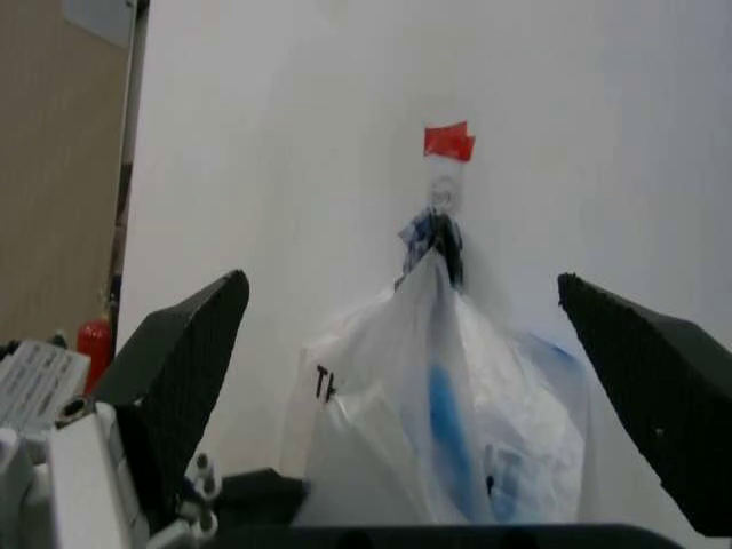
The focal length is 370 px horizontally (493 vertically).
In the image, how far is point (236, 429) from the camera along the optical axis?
58.1 cm

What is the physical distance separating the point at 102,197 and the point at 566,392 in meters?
2.286

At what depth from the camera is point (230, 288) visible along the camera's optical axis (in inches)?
4.21

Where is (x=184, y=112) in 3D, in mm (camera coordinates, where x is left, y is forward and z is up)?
(356, 740, 250)

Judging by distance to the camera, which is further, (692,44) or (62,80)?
(62,80)

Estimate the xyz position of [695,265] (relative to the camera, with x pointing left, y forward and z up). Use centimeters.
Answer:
(-25.9, 28.5, 0.8)

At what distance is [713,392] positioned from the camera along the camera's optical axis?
2.83 inches

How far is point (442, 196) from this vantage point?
16.08 inches

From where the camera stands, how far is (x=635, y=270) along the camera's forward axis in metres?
0.306

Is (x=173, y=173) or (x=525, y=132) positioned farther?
(x=173, y=173)

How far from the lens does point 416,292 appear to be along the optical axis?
14.99 inches

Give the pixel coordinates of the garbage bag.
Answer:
(458,400)

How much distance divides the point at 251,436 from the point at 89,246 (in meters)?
1.869

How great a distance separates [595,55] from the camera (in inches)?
13.15

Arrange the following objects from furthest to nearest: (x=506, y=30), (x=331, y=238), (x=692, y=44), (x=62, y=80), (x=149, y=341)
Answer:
1. (x=62, y=80)
2. (x=331, y=238)
3. (x=506, y=30)
4. (x=692, y=44)
5. (x=149, y=341)

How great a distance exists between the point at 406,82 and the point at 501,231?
0.596 ft

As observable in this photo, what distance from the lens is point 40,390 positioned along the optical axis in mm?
143

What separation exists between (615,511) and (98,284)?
231.9 cm
